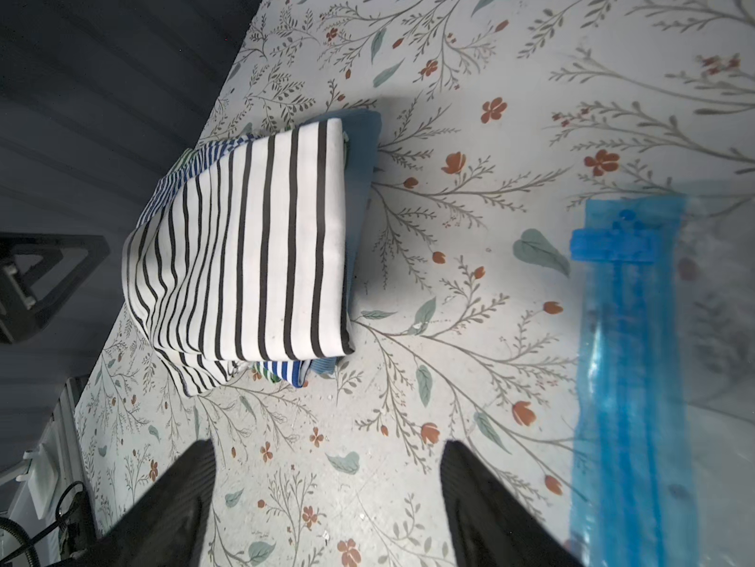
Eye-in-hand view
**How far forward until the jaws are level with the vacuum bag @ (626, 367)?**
53 mm

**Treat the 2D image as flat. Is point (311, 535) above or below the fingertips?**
below

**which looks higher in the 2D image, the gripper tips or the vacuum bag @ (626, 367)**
the vacuum bag @ (626, 367)

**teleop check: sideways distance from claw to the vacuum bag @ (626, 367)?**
136 mm to the right

